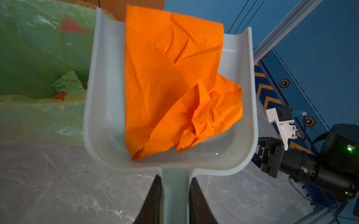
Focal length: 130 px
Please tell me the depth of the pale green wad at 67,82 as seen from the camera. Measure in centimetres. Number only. 37.7
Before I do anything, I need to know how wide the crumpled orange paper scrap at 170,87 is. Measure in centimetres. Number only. 9.0
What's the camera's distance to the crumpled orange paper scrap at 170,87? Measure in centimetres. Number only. 9.9
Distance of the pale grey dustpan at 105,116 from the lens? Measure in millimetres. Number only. 103
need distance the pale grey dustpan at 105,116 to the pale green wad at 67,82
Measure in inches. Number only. 15.3
